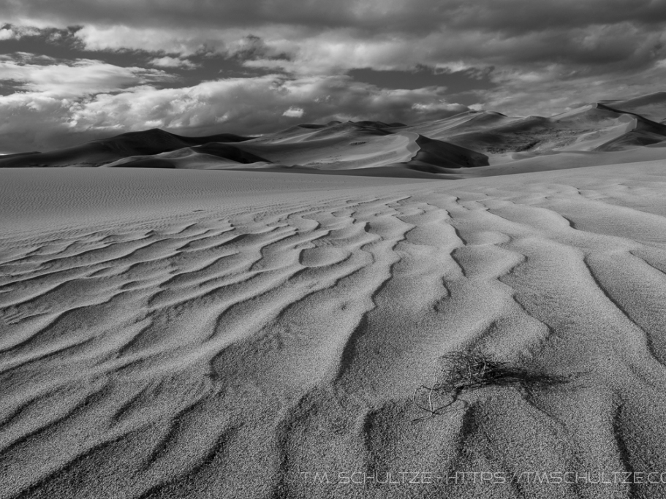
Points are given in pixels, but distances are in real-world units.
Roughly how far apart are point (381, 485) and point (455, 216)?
285cm

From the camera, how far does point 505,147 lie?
2905 inches

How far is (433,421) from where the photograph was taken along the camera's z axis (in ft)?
3.88

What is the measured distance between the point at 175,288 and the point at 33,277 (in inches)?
35.1

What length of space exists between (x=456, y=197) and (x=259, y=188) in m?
5.40

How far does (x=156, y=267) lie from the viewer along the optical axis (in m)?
2.67

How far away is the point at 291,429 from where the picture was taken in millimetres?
1183

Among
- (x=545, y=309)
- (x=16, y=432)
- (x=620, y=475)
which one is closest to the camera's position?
(x=620, y=475)

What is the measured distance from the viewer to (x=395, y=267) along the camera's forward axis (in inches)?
93.8

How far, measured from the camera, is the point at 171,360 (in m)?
1.55

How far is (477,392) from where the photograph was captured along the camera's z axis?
1276 millimetres

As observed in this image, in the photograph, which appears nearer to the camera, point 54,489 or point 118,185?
point 54,489

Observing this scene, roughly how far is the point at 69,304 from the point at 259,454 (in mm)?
1437

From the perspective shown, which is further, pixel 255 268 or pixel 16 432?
pixel 255 268

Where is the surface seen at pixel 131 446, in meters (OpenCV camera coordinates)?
(-0.45, 0.44, 1.14)

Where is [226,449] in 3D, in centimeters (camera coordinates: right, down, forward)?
(-24, 44, 112)

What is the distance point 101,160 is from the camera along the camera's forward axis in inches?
3032

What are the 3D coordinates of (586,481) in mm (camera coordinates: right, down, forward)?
(489, 447, 986)

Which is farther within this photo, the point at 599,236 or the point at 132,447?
the point at 599,236

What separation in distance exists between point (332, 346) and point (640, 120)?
282ft

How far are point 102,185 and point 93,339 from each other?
25.8 feet

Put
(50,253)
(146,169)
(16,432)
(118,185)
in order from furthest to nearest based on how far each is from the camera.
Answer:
1. (146,169)
2. (118,185)
3. (50,253)
4. (16,432)

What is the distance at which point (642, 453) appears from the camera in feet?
3.41
